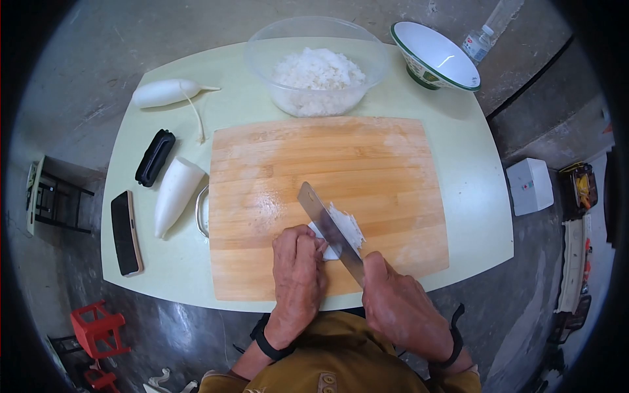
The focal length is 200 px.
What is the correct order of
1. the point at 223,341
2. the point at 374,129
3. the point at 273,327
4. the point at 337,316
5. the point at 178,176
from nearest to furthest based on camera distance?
the point at 273,327
the point at 178,176
the point at 374,129
the point at 337,316
the point at 223,341

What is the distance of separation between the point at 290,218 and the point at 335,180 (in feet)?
0.277

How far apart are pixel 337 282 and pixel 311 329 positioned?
0.154 meters

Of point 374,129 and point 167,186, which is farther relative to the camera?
point 374,129

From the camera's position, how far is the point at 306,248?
0.216m

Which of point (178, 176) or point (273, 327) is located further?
point (178, 176)

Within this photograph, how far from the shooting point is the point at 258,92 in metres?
0.343

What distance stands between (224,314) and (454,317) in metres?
1.062

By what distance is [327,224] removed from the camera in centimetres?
26.9

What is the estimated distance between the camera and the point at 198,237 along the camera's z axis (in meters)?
0.281

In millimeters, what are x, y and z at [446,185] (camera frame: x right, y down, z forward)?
(249, -22, 317)

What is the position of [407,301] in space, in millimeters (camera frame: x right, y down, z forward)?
(89, 99, 157)

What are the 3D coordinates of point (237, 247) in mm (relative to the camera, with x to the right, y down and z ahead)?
(-107, 71, 267)

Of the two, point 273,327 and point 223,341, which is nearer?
point 273,327

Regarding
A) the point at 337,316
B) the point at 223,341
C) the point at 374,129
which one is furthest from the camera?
the point at 223,341

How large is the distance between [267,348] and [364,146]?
0.335 metres

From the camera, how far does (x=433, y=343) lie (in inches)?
5.17

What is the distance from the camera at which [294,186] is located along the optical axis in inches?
11.34

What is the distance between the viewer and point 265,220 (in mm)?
277

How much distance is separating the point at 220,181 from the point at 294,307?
0.691 ft

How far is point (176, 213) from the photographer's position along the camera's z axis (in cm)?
26.7

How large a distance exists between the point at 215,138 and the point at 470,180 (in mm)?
497

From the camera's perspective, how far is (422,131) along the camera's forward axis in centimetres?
32.2
